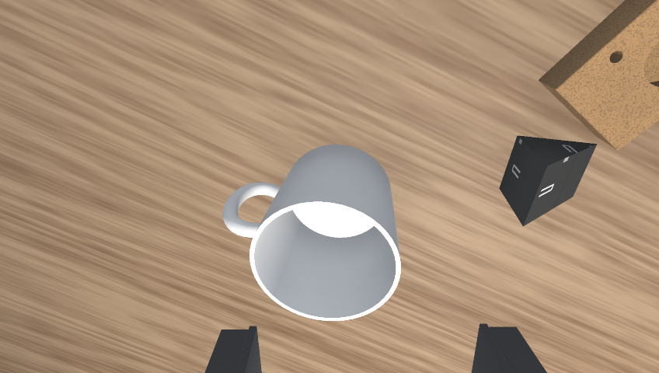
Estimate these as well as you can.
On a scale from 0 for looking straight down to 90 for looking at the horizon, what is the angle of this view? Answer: 29 degrees
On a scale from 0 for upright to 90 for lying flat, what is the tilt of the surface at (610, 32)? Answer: 0 degrees
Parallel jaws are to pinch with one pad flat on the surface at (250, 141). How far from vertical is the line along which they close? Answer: 0 degrees
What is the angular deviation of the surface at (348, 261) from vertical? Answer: 2 degrees
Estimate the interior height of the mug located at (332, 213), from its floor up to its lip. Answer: 87 mm
